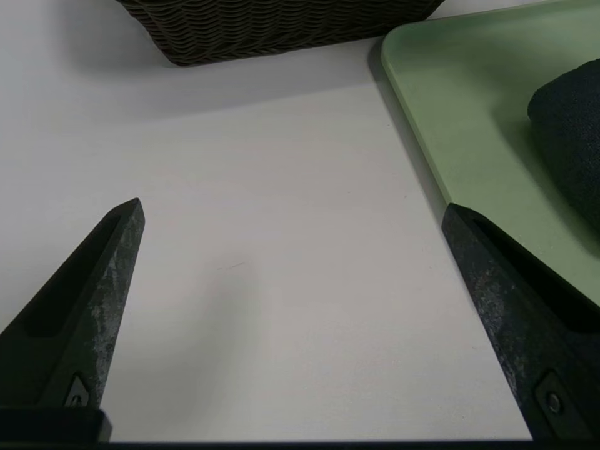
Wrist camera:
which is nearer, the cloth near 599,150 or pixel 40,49 Going with the cloth near 599,150.
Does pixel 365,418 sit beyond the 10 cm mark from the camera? yes
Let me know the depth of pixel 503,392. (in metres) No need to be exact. Somewhere near 0.24 m.
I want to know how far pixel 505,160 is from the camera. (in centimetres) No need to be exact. Somewhere near 31 cm.
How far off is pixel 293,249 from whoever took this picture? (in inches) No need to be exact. I'd estimate 10 in.
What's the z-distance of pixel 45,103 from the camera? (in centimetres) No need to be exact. That's 30 cm.
